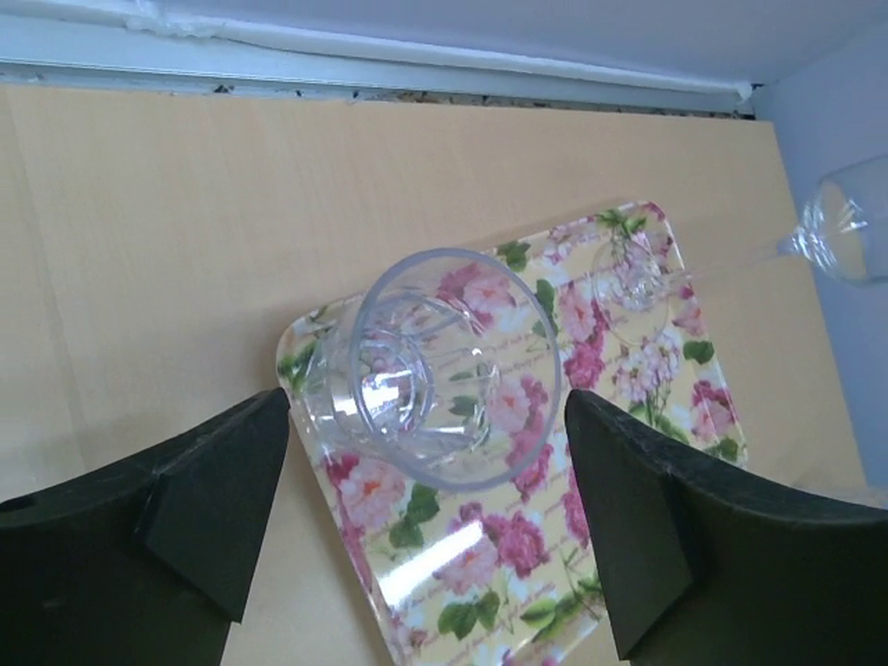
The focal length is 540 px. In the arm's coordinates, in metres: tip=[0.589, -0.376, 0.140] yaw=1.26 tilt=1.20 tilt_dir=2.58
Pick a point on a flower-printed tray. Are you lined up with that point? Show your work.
Flower-printed tray: at (479, 579)
Spot straight below the gripper: (303, 427)
Error right in the image ≈ 0.097 m
Error up in the image ≈ -0.074 m
Image right, in the arm's axes = (cos(yaw), sin(yaw)) = (cos(1.26), sin(1.26)) = (0.306, 0.952)
Image up, in the arm's axes = (-sin(yaw), cos(yaw)) = (-0.952, 0.306)
Move = error right × image right + error up × image up = 0.097 × (0.306, 0.952) + (-0.074) × (-0.952, 0.306) = (0.100, 0.070) m
New position = tip + move = (0.589, -0.376) + (0.100, 0.070) = (0.689, -0.306) m
Distance to move = √(0.100² + 0.070²) = 0.122 m
Lined up (within 0.02 m)? 0.122 ≥ 0.02, so no
